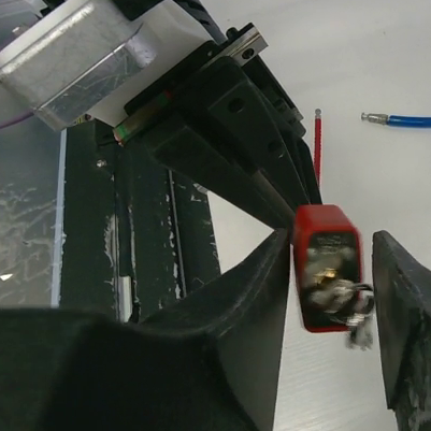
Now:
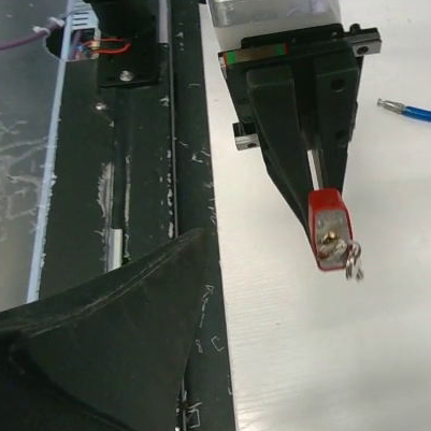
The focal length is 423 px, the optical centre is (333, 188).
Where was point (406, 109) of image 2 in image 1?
[390, 118]
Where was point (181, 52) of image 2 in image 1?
hidden
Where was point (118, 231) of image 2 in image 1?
[126, 278]
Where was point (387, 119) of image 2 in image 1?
[374, 132]
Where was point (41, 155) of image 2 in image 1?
[51, 217]
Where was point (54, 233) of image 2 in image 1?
[68, 289]
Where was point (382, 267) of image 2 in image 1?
hidden
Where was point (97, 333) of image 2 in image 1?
on the gripper
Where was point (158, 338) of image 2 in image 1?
on the gripper
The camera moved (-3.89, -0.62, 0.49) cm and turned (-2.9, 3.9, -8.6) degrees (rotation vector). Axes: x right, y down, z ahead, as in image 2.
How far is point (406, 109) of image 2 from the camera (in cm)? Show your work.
In image 1: (390, 118)
Lens distortion: small
Without the rotation = (390, 118) rotated by (2.9, -3.9, 8.6) degrees = (373, 104)
Disparity in x = 373 − 406 = -33 px
Pixels from centre = 373 − 333 = 40 px
Depth = (focal length × move right − pixels from centre × move ahead) ÷ disparity = (423 × (-3.89) − 40 × 0.49) ÷ (-33) = (-1645.47 − 19.6) ÷ (-33) = -1665.07 ÷ (-33) = 50.5 cm
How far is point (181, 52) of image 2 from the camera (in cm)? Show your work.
In image 1: hidden, so can't triangulate
Depth by eye ≈ 54.4 cm
